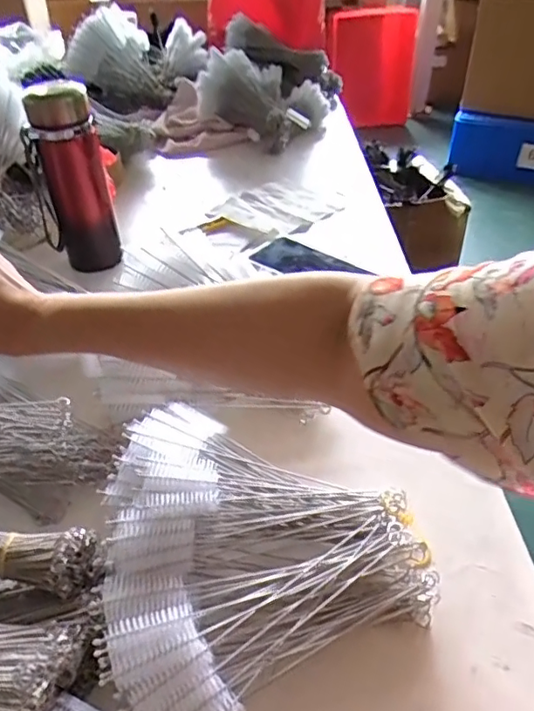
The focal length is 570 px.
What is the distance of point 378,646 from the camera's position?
0.366 m

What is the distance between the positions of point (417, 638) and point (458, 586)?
5.0 centimetres

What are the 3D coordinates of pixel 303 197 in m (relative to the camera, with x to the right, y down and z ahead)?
(0.055, -0.240, 0.860)

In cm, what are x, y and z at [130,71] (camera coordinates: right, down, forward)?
(-25.0, -52.1, 104.0)

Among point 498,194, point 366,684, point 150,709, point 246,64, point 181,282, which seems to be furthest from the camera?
point 498,194

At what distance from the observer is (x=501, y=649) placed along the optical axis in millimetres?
364

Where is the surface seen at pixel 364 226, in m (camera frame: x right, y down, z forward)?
(0.138, -0.182, 0.802)

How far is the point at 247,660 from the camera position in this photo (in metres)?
0.338

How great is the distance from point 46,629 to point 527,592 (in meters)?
0.315

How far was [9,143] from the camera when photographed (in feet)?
2.227

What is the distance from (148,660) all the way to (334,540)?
5.80 inches

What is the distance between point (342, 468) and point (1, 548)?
0.262 metres

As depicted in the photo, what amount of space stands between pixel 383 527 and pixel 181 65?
1140 millimetres

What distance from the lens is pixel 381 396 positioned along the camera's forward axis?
310 mm

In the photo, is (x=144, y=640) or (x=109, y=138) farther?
(x=109, y=138)

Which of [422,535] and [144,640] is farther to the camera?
[422,535]

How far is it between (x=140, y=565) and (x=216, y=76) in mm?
865

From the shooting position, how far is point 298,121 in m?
0.962

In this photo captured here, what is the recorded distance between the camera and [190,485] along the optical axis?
38.7cm

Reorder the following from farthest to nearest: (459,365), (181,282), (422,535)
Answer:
1. (181,282)
2. (422,535)
3. (459,365)

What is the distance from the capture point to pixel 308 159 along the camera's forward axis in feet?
3.291

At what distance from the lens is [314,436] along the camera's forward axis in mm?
495

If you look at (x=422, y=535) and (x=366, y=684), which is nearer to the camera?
(x=366, y=684)
